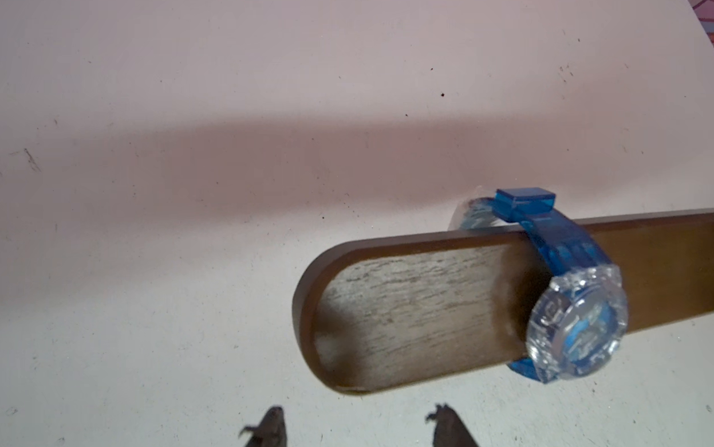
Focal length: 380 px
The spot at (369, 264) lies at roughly 12cm from the camera.
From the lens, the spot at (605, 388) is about 33cm away.
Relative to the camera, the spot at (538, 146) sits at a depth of 38cm.
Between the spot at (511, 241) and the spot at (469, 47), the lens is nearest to the spot at (511, 241).
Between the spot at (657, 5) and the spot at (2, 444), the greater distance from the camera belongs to the spot at (657, 5).
